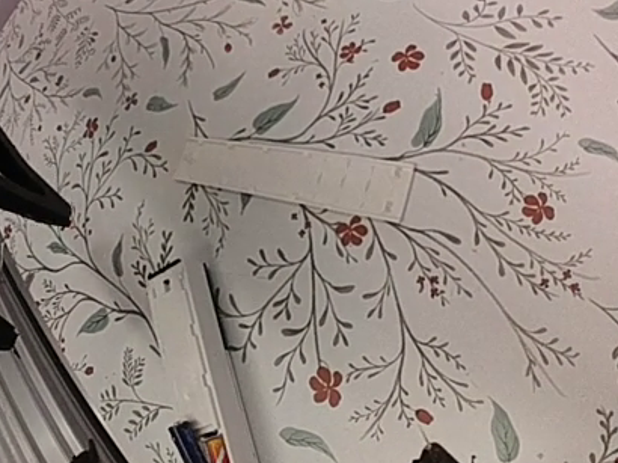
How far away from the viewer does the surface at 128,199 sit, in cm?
The depth is 33 cm.

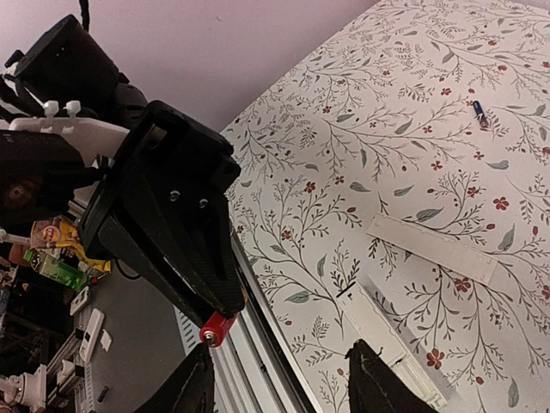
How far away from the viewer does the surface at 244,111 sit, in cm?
The depth is 67 cm.

